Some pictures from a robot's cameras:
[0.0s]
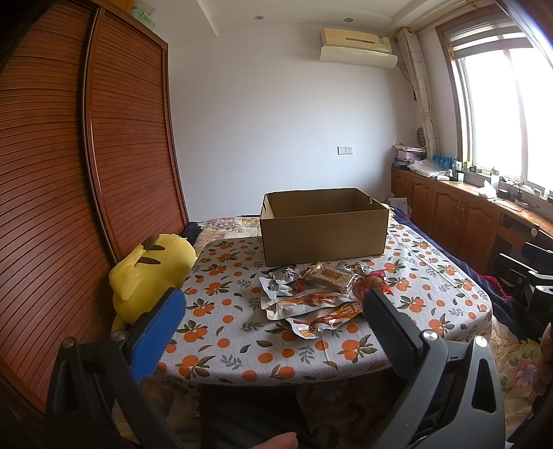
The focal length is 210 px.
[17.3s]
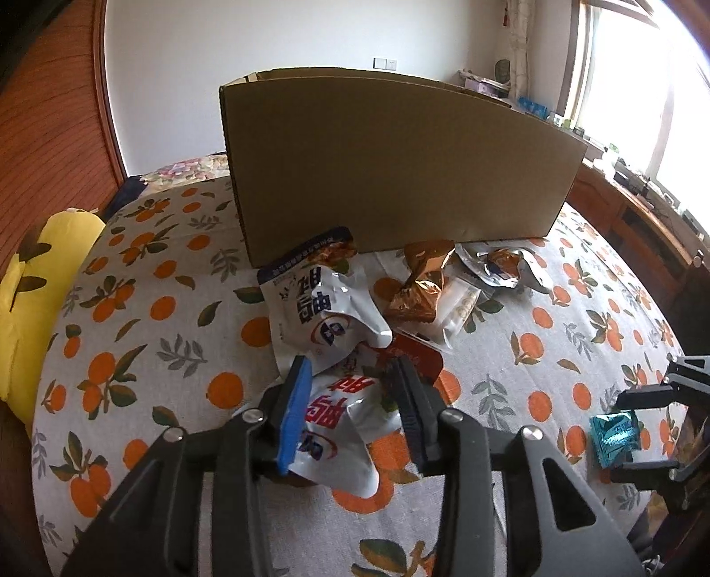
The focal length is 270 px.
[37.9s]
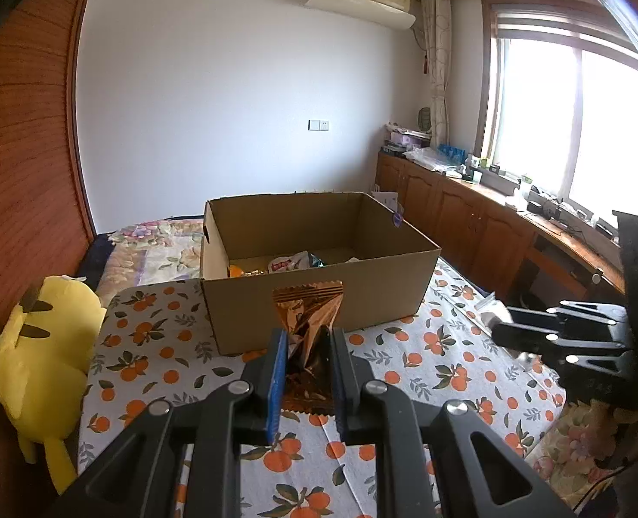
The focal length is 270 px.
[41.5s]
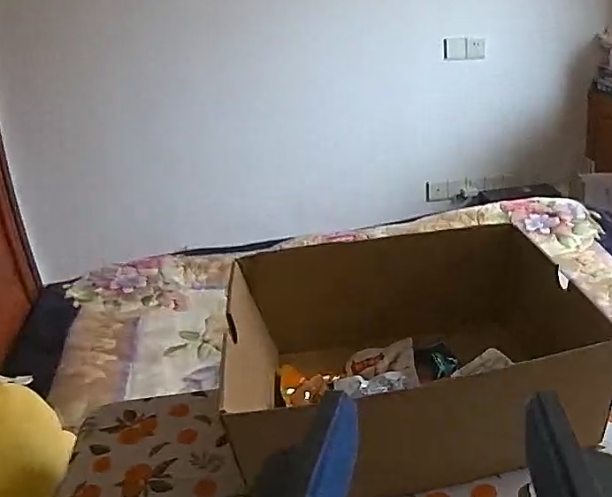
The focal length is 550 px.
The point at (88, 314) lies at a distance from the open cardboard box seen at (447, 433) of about 1.0 m.
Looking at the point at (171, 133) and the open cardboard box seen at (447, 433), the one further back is the point at (171, 133).
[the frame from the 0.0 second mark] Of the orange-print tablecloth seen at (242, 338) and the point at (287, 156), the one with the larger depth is the point at (287, 156).
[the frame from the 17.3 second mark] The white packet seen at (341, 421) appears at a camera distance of 0.1 m.
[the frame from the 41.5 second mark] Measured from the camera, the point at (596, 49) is 2.0 m away.
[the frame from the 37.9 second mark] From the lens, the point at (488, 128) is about 1.5 m away.
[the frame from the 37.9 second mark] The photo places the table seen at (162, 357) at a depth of 0.3 m.
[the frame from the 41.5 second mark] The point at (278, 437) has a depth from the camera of 0.4 m.
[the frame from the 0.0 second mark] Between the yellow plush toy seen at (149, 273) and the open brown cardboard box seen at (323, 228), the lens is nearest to the open brown cardboard box.
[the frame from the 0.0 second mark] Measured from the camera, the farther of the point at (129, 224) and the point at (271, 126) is the point at (271, 126).
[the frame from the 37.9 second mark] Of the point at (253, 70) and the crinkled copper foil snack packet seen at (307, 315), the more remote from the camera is the point at (253, 70).
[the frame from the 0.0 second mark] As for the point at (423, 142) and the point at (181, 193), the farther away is the point at (423, 142).
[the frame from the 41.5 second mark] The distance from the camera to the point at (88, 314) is 1.2 m.
